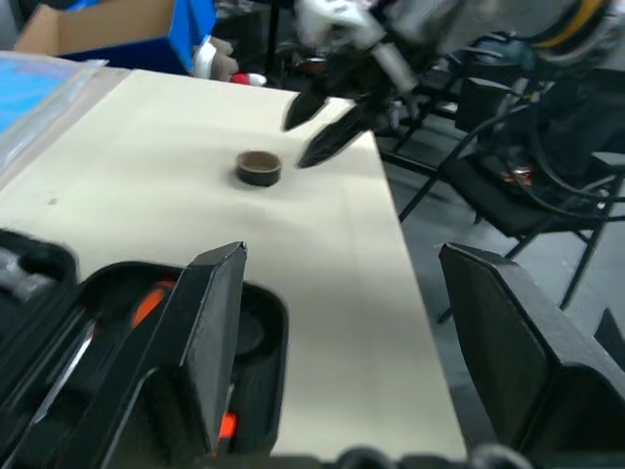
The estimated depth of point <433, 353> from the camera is 27 cm.
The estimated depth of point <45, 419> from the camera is 19 cm.
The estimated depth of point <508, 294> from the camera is 7 cm.
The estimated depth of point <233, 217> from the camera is 36 cm.
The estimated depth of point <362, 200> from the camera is 41 cm.
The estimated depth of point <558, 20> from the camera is 28 cm.
